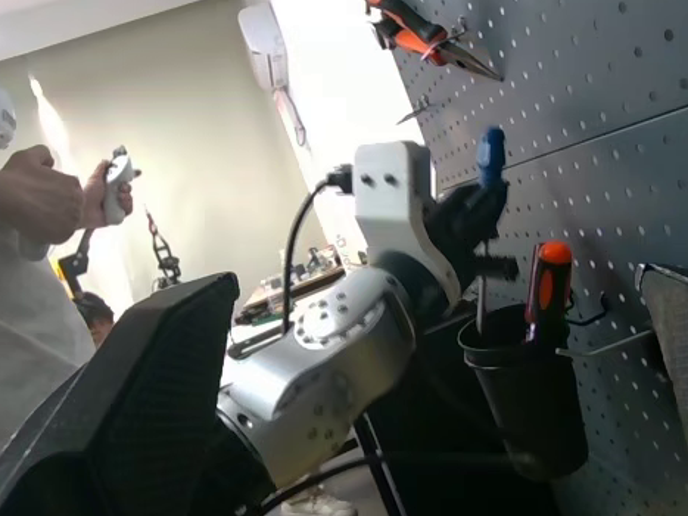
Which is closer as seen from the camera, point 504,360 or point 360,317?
point 360,317

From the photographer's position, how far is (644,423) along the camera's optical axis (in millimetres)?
402

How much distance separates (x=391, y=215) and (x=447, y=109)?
0.268 m

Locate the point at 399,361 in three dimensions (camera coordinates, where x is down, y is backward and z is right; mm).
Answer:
(57, -320, 31)

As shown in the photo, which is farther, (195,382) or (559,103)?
(559,103)

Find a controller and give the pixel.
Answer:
(114, 183)

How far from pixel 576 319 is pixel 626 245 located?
0.109 metres

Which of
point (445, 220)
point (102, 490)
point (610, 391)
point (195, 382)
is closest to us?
point (102, 490)

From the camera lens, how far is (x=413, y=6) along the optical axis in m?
0.537

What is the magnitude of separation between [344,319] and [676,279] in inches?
8.81

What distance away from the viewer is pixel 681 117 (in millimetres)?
255

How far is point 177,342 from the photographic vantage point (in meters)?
0.081

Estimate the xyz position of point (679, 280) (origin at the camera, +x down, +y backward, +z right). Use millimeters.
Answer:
(4, -90, 54)

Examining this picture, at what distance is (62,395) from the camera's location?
7.0 centimetres

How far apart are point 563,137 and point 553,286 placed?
10.1 centimetres

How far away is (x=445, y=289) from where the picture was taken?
34.4cm

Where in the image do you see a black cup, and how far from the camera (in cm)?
(526,388), 40.6 cm

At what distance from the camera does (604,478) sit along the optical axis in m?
0.520

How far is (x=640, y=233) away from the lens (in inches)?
12.60
